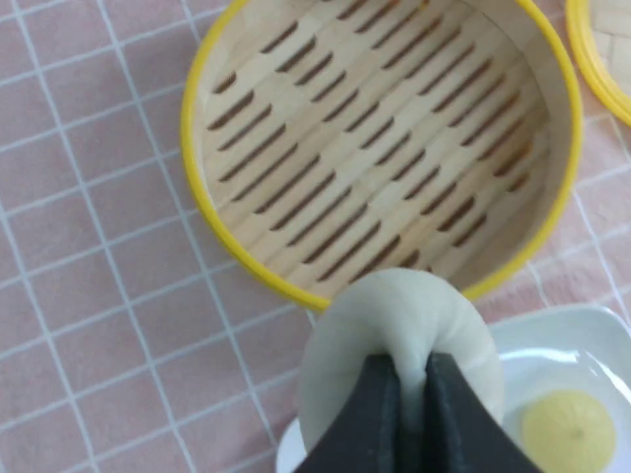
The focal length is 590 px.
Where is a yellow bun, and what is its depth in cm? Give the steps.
Location: (569, 437)
Edge pixels: (521, 431), (615, 431)
Span in the image = 615 - 521 = 94 px
Actual span ≈ 5.4 cm
Depth = focal length × actual span / span in the image = 590 × 5.4 / 94 = 33.9 cm
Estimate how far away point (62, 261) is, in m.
0.35
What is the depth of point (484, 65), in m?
0.37
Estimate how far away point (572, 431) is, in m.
0.33
